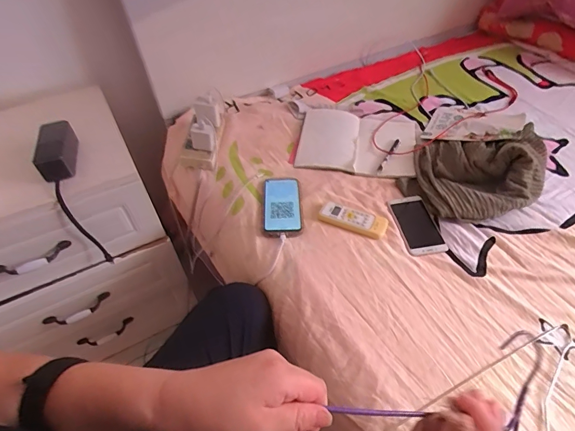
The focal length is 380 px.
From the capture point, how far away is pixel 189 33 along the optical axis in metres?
0.963

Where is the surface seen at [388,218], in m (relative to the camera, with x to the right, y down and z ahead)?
(0.202, 0.007, 0.747)

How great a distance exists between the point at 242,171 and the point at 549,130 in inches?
28.70

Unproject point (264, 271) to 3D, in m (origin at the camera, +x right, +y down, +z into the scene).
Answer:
(-0.040, 0.102, 0.675)

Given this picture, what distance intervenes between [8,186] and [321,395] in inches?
28.10

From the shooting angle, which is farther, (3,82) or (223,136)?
(3,82)

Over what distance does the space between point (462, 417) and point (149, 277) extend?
749 millimetres

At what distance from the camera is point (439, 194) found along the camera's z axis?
738mm

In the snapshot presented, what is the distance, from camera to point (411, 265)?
0.667m

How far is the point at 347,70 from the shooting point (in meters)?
1.139

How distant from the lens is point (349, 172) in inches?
32.84

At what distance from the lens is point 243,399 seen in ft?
0.853

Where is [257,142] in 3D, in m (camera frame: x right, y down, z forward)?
(-0.068, -0.169, 0.895)

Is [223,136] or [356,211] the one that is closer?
[356,211]

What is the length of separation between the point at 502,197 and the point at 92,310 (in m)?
0.872

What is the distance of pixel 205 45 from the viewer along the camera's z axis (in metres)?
1.037

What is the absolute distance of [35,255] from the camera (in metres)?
0.717

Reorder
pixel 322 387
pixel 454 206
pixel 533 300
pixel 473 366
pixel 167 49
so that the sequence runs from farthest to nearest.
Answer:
1. pixel 167 49
2. pixel 454 206
3. pixel 533 300
4. pixel 473 366
5. pixel 322 387

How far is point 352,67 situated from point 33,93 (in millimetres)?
846

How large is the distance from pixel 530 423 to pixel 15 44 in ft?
4.102

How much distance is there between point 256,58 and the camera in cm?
113.0

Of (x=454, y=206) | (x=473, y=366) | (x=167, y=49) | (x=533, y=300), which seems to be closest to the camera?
(x=473, y=366)

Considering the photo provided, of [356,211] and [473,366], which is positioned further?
[356,211]
